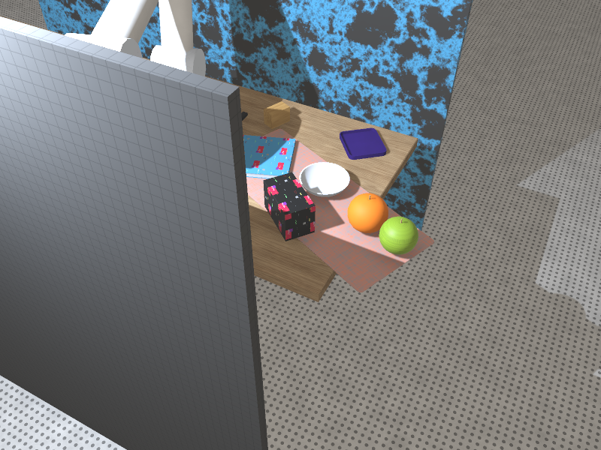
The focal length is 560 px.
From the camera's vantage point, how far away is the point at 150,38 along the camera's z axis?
1964mm

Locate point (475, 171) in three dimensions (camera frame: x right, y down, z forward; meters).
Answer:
(0.731, -0.224, 2.347)

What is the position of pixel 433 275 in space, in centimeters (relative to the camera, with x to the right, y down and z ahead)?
(45.9, 17.5, 194.0)

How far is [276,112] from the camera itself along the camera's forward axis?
140.9cm

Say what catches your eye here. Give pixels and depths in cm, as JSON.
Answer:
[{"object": "tray", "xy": [362, 143], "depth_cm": 138.5}, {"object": "bowl", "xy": [324, 179], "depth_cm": 128.2}, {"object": "box", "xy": [289, 206], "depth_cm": 111.1}, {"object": "block", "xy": [276, 115], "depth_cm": 141.4}]

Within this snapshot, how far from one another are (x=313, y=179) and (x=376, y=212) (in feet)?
0.720

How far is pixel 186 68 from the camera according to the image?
1337mm

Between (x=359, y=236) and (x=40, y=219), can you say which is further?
(x=359, y=236)

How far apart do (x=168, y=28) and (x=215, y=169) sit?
86.1 cm

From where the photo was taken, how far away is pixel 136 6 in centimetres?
102.5

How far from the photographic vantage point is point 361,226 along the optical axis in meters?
1.125

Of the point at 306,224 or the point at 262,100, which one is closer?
the point at 306,224

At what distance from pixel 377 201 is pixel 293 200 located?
0.551 ft

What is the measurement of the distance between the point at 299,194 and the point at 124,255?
1.417 ft

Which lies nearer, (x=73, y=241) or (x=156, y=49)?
(x=73, y=241)

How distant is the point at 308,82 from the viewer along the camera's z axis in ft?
5.776

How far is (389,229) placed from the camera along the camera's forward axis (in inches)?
42.71

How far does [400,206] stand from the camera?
1.906 metres
